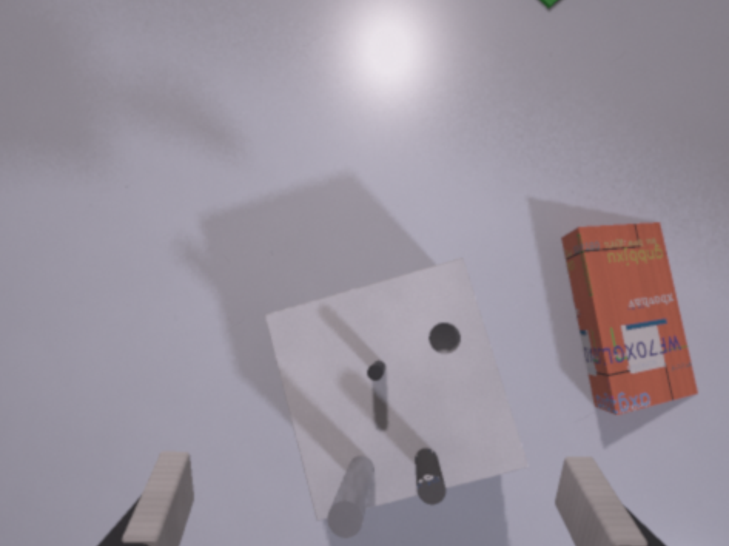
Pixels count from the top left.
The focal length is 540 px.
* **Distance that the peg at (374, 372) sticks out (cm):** 2.9
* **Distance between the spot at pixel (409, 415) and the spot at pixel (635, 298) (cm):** 13.7
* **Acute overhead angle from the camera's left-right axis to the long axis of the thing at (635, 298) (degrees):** 82
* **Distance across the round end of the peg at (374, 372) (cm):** 0.6
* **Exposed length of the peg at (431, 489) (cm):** 4.0
